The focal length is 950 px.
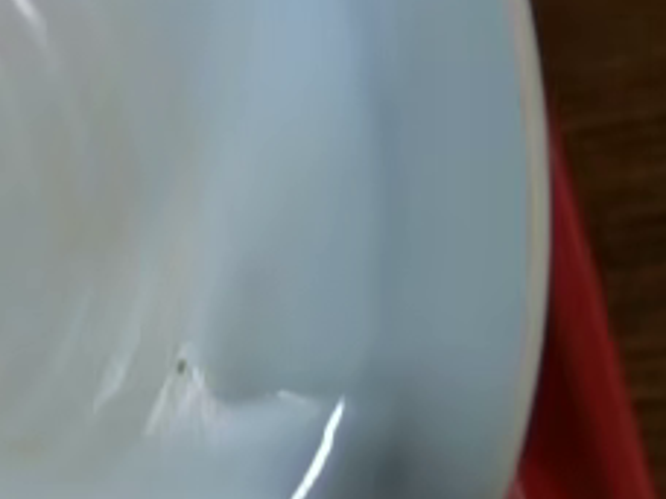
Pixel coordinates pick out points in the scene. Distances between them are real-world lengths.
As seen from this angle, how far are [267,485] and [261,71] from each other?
0.051 metres

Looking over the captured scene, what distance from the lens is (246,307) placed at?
4.47 inches

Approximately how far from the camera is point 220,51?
10.6cm

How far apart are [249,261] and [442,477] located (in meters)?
0.033

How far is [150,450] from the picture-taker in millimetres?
120

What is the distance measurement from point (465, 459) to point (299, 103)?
1.73 inches

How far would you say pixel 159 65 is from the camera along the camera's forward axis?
10.7 cm

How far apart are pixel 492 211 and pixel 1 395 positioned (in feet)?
0.222

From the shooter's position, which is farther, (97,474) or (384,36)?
(97,474)

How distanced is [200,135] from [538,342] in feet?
0.144

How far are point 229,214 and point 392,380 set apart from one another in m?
0.027

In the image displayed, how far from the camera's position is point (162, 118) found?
10.9 centimetres

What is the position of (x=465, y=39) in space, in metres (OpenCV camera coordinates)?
(0.014, -0.022, 0.100)

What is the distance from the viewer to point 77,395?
4.74 inches

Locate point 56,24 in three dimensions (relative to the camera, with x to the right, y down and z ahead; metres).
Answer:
(-0.032, -0.026, 0.107)

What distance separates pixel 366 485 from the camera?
0.114 meters

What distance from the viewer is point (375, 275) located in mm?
109

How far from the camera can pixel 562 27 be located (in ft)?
0.340

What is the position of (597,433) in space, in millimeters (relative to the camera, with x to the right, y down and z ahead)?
(29, 21, 112)
